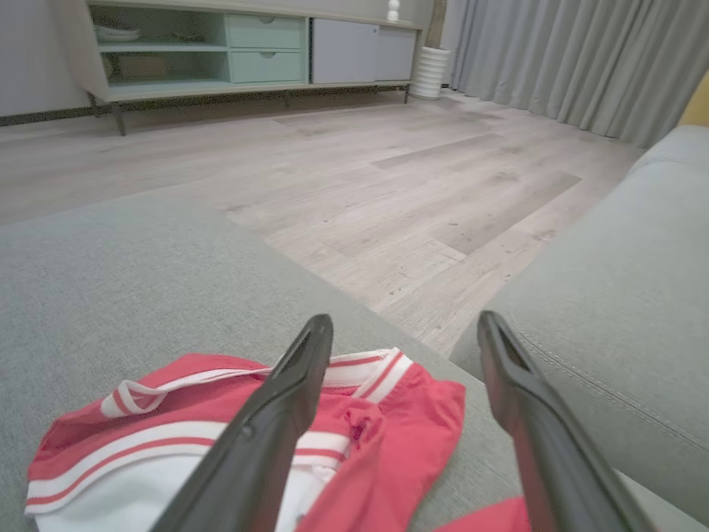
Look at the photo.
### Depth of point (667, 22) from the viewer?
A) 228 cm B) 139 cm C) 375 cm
A)

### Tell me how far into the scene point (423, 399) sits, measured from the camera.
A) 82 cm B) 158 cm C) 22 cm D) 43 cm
C)

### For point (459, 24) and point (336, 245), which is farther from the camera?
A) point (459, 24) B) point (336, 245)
A)

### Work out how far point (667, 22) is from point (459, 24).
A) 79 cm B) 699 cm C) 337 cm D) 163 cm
D)

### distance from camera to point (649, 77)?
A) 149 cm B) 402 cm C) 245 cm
C)

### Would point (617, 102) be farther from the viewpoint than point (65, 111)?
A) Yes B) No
A)

